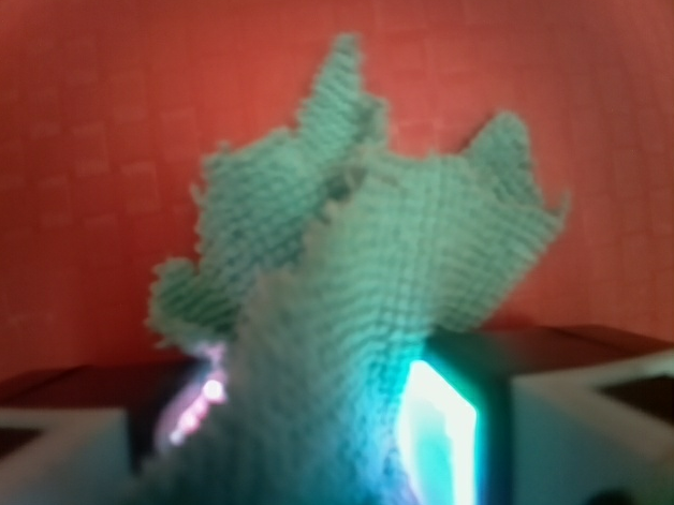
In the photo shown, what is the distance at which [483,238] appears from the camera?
0.065 metres

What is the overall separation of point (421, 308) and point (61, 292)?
2.61 inches

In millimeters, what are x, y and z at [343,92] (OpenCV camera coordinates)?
(1, -29, 64)

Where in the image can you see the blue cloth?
[359, 273]

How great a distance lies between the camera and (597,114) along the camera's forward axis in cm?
6.8

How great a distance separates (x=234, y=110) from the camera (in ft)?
0.206

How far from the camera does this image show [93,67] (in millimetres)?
60

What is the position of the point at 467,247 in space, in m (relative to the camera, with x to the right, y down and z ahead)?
(0.023, -0.001, 0.064)

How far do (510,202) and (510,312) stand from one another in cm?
2.1

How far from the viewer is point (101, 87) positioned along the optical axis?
2.39 inches

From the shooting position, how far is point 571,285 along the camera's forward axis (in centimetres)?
6.9

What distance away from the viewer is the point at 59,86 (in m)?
0.060

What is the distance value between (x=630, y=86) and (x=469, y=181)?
0.143ft

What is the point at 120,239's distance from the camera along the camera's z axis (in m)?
0.062

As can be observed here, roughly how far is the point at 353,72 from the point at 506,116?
0.030 meters
